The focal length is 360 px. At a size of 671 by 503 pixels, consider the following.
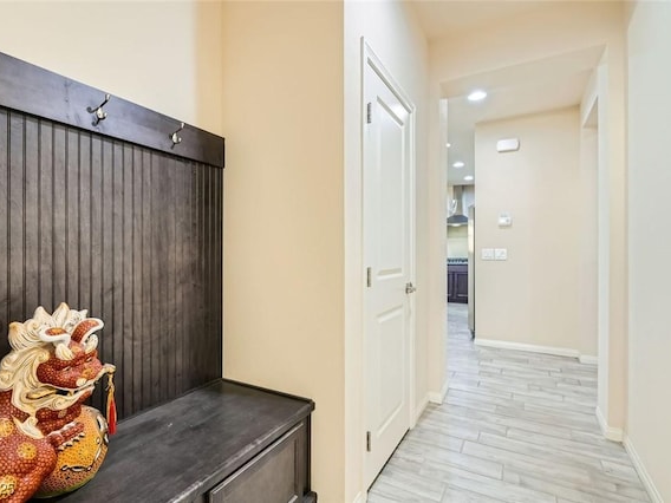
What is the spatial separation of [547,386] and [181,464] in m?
3.11

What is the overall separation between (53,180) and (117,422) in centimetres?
87

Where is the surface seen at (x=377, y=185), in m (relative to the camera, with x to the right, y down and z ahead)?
(0.21, -0.33, 1.80)

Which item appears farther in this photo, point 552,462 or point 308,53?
point 552,462

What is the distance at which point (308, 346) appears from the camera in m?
1.54

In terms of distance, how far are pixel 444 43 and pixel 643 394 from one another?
2592 millimetres

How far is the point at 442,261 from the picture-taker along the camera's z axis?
9.18 feet

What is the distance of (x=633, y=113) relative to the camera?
6.80 ft

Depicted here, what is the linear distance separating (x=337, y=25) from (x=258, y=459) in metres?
1.68

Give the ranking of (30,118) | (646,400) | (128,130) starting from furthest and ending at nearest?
(646,400) → (128,130) → (30,118)

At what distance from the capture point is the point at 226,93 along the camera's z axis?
176 cm

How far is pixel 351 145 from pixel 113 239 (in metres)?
0.99

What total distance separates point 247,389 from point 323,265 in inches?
27.4

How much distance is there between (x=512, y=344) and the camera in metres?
4.31

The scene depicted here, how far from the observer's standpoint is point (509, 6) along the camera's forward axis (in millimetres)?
2411

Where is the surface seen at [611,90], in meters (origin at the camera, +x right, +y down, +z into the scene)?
(1.71, -1.00, 2.27)

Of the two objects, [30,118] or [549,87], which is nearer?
[30,118]

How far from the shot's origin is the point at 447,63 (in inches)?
108

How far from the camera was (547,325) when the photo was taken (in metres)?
4.15

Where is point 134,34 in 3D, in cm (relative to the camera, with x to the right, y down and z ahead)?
(-78, -83, 135)

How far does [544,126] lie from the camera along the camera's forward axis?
414 centimetres

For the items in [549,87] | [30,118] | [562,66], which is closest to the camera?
[30,118]
